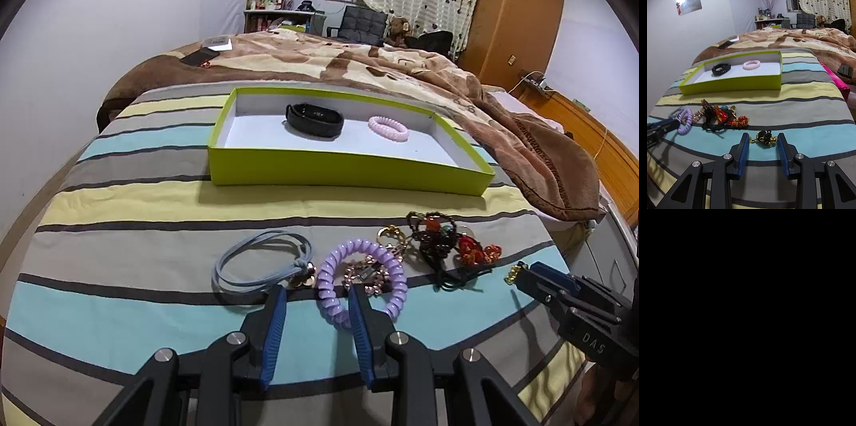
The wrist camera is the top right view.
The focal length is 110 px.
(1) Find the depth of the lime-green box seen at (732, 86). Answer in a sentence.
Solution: Seen from the camera, the lime-green box seen at (732, 86) lies at a depth of 213 mm.
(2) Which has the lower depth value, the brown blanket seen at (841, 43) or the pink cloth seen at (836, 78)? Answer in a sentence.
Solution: In the comparison between the brown blanket seen at (841, 43) and the pink cloth seen at (836, 78), the closer to the camera is the pink cloth.
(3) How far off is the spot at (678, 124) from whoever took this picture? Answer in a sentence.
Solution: From the lens, the spot at (678, 124) is about 172 mm away.
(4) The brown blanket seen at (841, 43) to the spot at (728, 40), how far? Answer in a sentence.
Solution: Measured point to point, the brown blanket seen at (841, 43) and the spot at (728, 40) are 1069 mm apart.
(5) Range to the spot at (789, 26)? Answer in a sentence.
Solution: As far as I can tell, the spot at (789, 26) is 1865 mm from the camera.
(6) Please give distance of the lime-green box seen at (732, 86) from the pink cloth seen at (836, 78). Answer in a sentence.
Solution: The actual distance between the lime-green box seen at (732, 86) and the pink cloth seen at (836, 78) is close to 379 mm.
